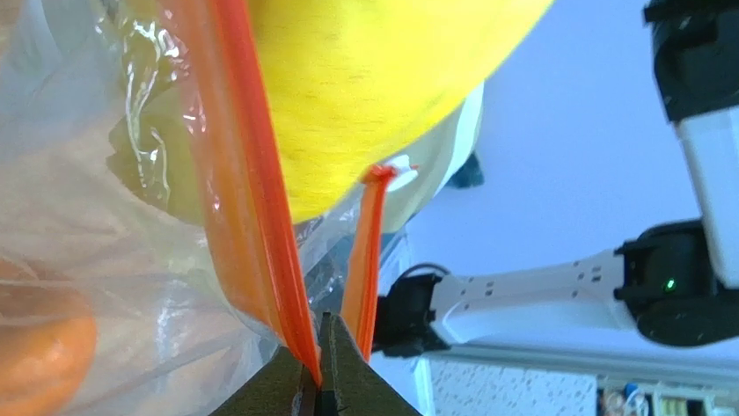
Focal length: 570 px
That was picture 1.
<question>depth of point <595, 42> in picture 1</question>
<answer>802 mm</answer>
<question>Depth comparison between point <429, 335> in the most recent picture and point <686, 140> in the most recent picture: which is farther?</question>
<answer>point <429, 335> in the most recent picture</answer>
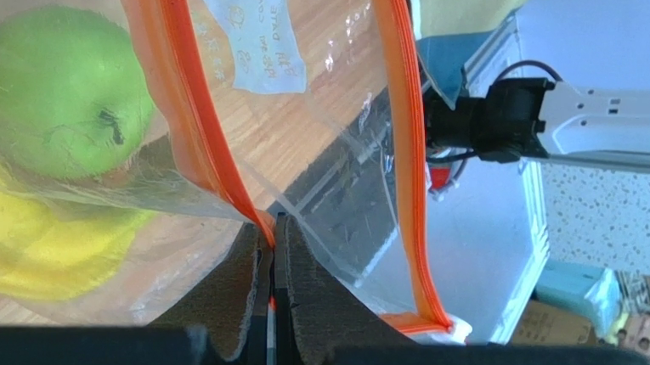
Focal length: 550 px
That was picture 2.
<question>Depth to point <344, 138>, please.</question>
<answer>568 mm</answer>
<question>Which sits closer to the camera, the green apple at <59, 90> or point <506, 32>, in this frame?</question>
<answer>the green apple at <59, 90></answer>
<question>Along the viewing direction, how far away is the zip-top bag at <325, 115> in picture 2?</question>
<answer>538 mm</answer>
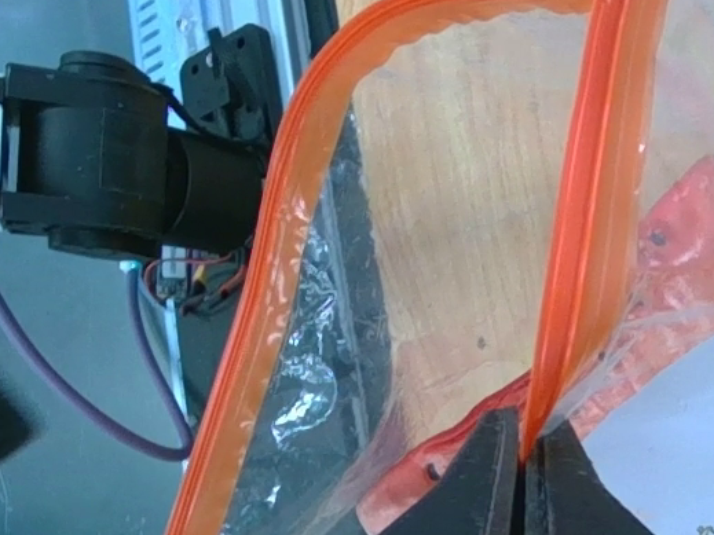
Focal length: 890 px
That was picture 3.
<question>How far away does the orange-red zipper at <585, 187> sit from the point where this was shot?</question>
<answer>122 mm</answer>
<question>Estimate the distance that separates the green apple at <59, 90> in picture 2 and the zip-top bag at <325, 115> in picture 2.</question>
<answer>348 mm</answer>
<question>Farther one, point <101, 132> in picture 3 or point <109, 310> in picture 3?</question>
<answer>point <109, 310> in picture 3</answer>
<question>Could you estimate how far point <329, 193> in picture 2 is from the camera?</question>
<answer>562 mm</answer>
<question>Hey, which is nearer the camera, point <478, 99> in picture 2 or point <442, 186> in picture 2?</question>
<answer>point <478, 99> in picture 2</answer>
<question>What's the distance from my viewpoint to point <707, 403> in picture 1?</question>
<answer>4408 mm</answer>
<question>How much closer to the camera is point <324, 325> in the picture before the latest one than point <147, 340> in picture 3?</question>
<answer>507 mm</answer>
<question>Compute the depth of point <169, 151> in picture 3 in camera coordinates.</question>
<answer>458 mm</answer>
